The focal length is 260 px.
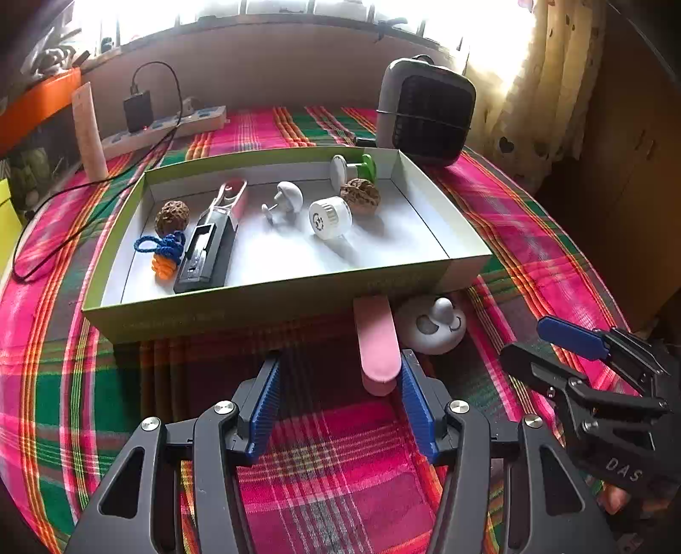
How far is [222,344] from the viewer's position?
0.126m

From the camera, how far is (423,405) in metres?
0.079

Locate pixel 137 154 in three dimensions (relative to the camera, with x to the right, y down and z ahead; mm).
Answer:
(-307, -204, 266)

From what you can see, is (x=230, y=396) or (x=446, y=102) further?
(x=446, y=102)

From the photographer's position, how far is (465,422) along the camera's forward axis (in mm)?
66

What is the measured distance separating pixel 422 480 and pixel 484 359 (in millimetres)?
83

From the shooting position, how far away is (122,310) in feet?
0.303

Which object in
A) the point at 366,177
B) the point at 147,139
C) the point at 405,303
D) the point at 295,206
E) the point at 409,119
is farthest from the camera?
the point at 147,139

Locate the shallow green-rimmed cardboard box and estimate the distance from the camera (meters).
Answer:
[264,307], 0.122 meters

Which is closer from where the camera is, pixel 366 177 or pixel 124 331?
pixel 124 331

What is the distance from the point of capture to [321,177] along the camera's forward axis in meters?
0.229

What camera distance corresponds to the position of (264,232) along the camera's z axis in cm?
17.9

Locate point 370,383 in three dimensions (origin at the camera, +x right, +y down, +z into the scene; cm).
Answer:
(1.3, 4.2, 11.2)

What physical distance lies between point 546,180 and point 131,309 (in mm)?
1101

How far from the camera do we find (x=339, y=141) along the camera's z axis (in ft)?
1.017

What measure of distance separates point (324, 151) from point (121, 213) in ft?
0.569

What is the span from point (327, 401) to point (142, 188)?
8.38 inches

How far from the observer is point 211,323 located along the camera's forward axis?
12.0cm
